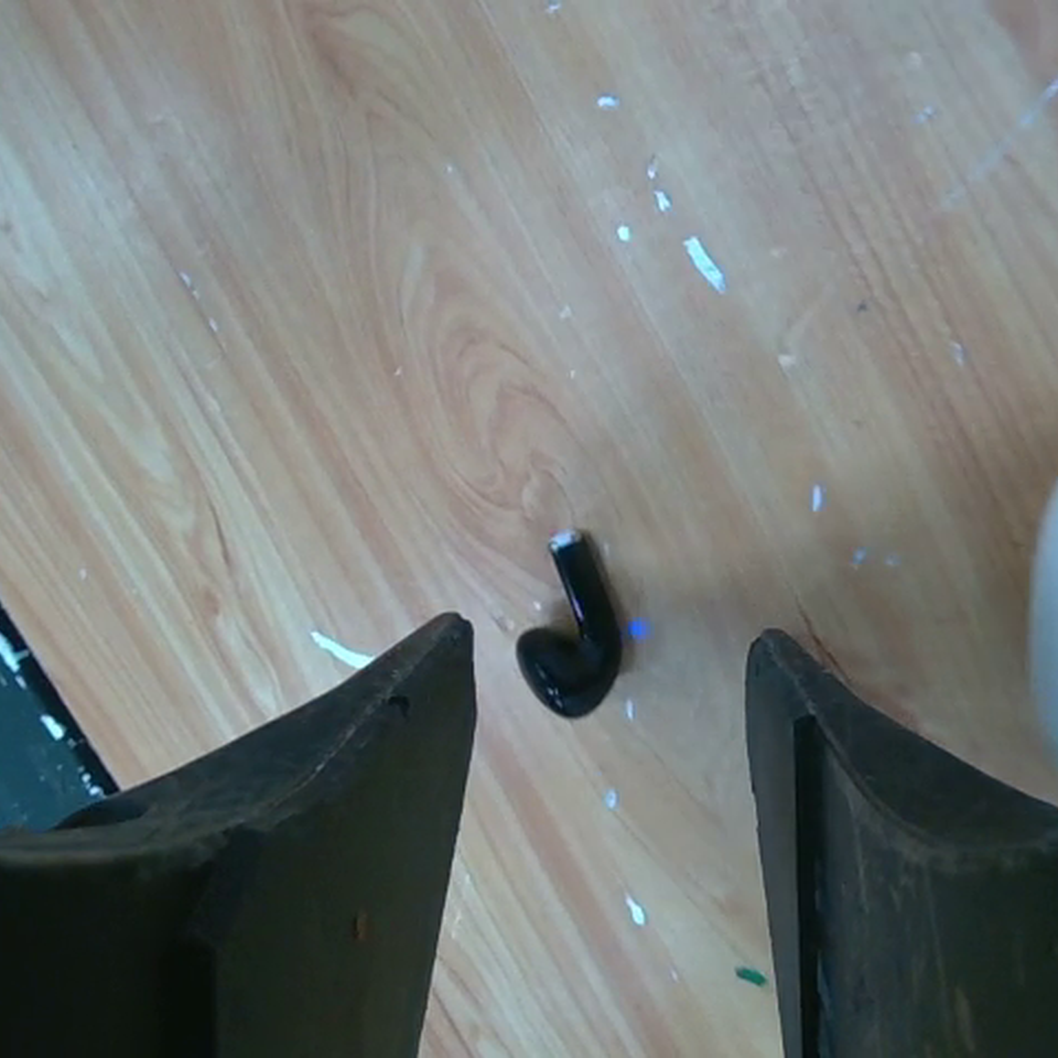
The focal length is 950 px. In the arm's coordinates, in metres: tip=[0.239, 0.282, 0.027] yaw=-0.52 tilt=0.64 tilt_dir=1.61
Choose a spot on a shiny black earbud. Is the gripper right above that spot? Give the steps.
Shiny black earbud: pixel (567, 662)
Where the gripper would land: (640, 604)
Offset right in the image ≈ -0.011 m
Offset up in the image ≈ -0.010 m
Image right, in the arm's axes = (cos(yaw), sin(yaw)) = (cos(-0.52), sin(-0.52)) = (0.868, -0.497)
Image up, in the arm's axes = (-sin(yaw), cos(yaw)) = (0.497, 0.868)
Move = offset right · image right + offset up · image up = -0.011 · (0.868, -0.497) + (-0.010) · (0.497, 0.868) = (-0.015, -0.003) m
Goal = tip + move = (0.239, 0.282) + (-0.015, -0.003) = (0.224, 0.279) m
Length of the move = √((-0.015)² + (-0.003)²) = 0.015 m
Lined up (within 0.02 m)? 0.015 < 0.02, so yes
